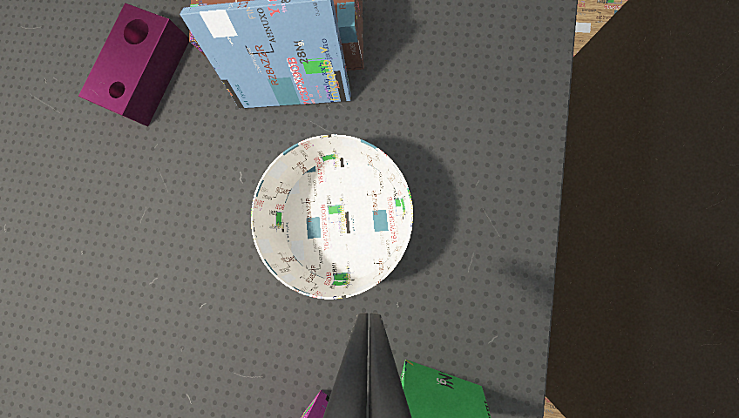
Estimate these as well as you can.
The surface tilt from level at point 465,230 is 0°.
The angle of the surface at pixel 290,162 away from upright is 4°.
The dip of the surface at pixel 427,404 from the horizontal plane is 77°.
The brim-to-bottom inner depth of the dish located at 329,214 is 4 cm.
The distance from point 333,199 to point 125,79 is 21 cm.
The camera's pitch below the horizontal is 82°.
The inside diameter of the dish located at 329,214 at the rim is 11 cm.
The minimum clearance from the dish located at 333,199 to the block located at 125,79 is 15 cm.
